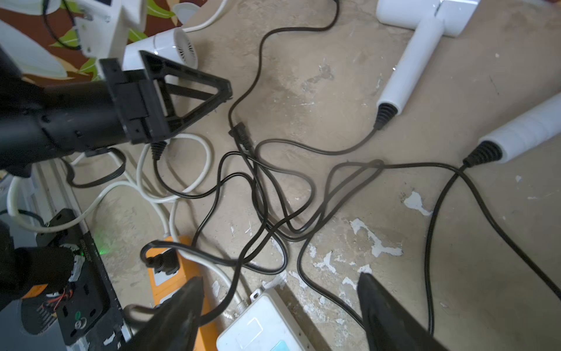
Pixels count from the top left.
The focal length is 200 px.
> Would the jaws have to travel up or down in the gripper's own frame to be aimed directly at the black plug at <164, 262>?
For pointing at the black plug at <164, 262>, the required vertical shift in the end effector's frame is down.
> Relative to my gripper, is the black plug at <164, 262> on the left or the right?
Going by the photo, left.
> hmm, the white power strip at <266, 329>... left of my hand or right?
The answer is left.
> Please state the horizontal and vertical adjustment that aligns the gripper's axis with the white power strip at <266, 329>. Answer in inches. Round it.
Move the gripper 1 inch to the left and 6 inches down.
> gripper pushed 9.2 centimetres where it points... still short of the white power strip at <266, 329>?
no
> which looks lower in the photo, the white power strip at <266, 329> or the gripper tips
The white power strip at <266, 329> is lower in the photo.
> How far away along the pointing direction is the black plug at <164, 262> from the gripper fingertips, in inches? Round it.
4 inches.
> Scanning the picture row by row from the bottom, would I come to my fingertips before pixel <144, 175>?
Yes.
